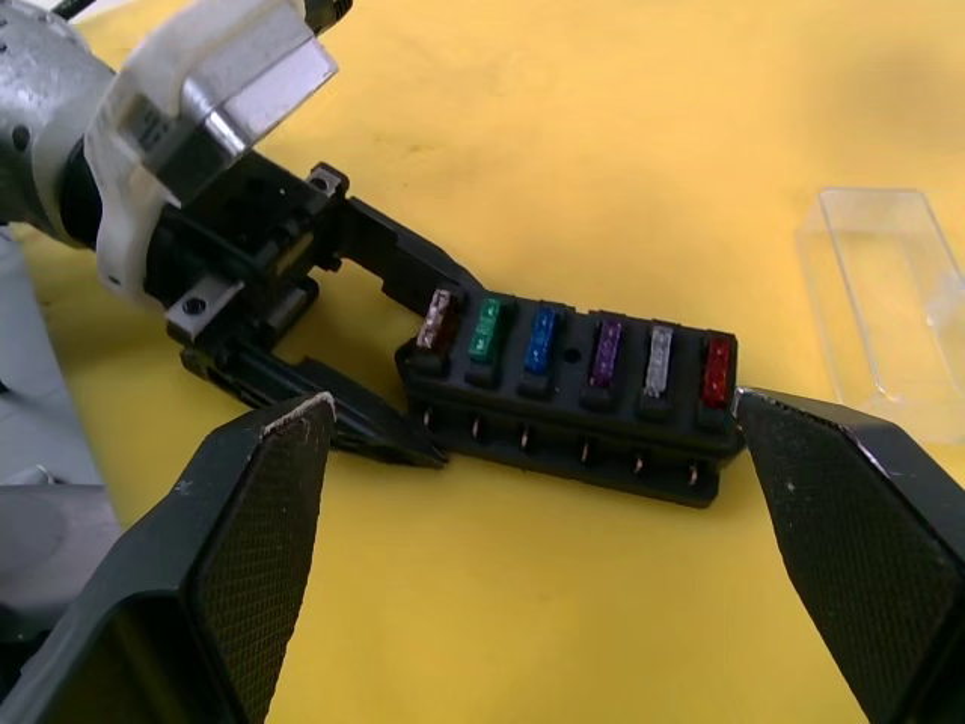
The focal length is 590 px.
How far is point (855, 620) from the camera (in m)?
0.071
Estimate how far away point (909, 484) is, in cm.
6.5
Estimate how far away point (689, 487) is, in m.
0.172
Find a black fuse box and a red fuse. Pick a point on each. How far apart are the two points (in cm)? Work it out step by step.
Black fuse box: at (600, 398), depth ≈ 16.5 cm
Red fuse: at (715, 392), depth ≈ 16.5 cm
Gap across the image ≈ 3.2 cm
Depth gap = 16.5 - 16.5 = 0.0 cm
Straight-line distance = √(gap across the image² + depth gap²) = √(3.2² + 0.0²) = 3.2 cm
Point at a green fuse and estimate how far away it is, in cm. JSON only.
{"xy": [484, 343], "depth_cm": 17.5}
